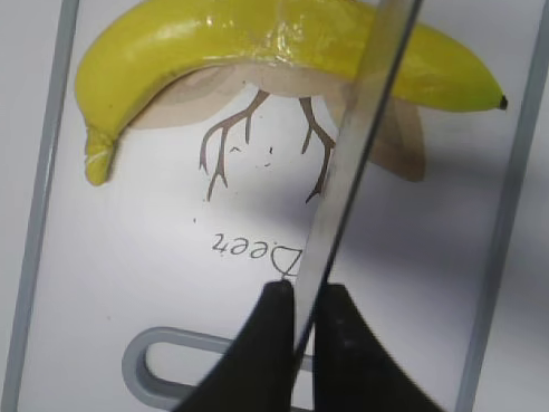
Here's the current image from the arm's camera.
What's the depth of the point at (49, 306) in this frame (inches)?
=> 10.8 inches
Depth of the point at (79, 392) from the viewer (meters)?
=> 0.279 meters
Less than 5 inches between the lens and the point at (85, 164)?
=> no
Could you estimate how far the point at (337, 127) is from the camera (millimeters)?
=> 245 millimeters
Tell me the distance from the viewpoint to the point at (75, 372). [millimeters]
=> 277 millimeters
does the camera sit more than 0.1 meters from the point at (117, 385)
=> yes
